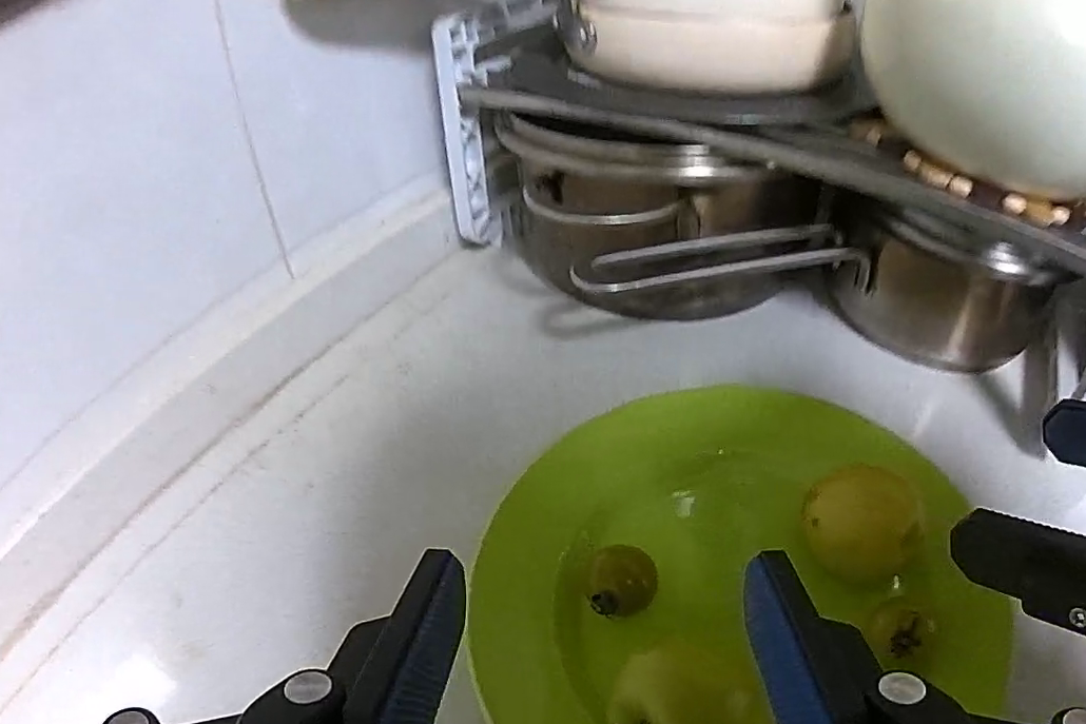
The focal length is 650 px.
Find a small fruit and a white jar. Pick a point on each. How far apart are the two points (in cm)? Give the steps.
Small fruit: pixel (623, 581), depth ≈ 23.3 cm
White jar: pixel (1013, 54), depth ≈ 18.9 cm
Offset across the image ≈ 25.1 cm
Depth offset = 23.3 − 18.9 = 4.4 cm
Distance = √(offset across the image² + depth offset²) = √(25.1² + 4.4²) = 25.5 cm
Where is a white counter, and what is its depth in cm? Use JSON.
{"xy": [191, 528], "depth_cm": 27.6}
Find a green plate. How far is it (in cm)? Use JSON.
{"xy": [528, 697], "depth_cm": 21.0}
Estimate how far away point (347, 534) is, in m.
0.278
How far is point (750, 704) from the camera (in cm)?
18.6
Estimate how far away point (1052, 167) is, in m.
0.214
